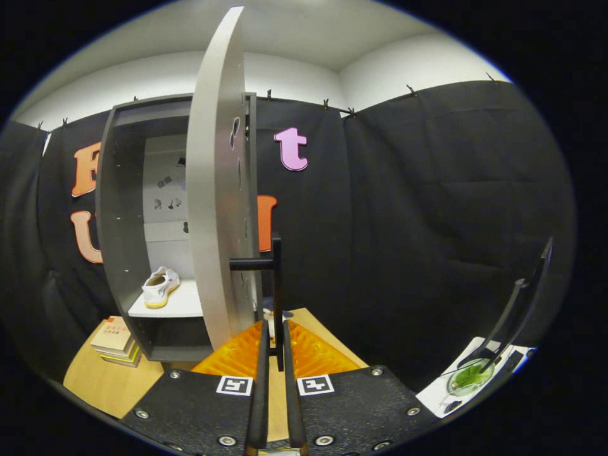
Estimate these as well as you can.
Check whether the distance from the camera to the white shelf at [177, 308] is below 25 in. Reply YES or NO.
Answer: YES
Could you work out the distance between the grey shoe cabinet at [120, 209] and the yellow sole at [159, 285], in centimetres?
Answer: They're about 24.9 cm apart.
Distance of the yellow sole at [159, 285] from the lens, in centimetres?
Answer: The yellow sole at [159, 285] sits about 39.4 cm away.
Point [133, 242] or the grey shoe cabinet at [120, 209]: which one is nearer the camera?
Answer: The grey shoe cabinet at [120, 209] sits closer.
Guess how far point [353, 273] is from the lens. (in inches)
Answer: Around 46.6 in.
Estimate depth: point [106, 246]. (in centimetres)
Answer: 28.4 cm from the camera.
